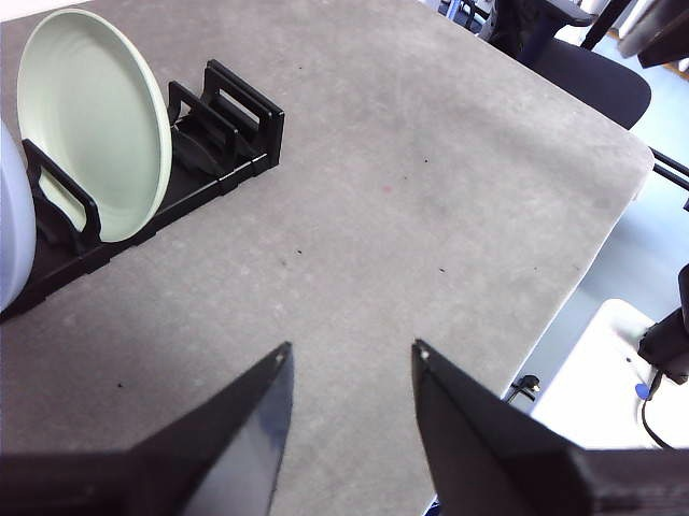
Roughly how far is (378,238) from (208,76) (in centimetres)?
28.1

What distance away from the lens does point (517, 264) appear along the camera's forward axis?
0.594 metres

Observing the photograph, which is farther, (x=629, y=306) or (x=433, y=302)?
(x=629, y=306)

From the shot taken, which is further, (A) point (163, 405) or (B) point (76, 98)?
(B) point (76, 98)

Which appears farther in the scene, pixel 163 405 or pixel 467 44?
pixel 467 44

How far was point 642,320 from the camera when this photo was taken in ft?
1.929

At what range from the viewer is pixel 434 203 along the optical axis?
2.065ft

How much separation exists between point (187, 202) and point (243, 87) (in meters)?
0.153

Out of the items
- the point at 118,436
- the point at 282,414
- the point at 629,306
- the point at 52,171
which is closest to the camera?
the point at 282,414

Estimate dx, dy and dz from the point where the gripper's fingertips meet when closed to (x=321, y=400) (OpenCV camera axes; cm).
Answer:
(-2.8, 10.1, 30.8)

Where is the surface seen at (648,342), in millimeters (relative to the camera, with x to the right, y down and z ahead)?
(329, 93, 547)

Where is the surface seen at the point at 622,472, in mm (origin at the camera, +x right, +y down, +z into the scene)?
(30, 24, 54)

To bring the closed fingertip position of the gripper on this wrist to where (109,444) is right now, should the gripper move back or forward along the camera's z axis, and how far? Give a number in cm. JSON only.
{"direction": "forward", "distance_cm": 25.1}

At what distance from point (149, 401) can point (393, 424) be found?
8.33 inches

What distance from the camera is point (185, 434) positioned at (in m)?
0.083

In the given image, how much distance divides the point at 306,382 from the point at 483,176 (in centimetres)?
39.9

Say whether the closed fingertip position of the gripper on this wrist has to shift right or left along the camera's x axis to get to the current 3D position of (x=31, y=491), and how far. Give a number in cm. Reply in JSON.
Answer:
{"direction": "left", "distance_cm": 3.4}

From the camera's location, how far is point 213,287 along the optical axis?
1.594ft

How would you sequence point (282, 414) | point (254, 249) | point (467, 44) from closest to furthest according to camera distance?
point (282, 414) < point (254, 249) < point (467, 44)

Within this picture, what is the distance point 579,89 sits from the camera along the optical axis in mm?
1573

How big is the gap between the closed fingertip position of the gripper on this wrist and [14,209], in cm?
32.2

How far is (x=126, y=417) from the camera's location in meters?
0.398

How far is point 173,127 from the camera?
1.892 feet

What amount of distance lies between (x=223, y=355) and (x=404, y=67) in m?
0.584

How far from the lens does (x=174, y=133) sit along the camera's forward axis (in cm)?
57.4

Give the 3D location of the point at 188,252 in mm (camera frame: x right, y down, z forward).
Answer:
(-170, -7, 507)

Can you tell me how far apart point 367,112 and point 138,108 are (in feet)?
1.208
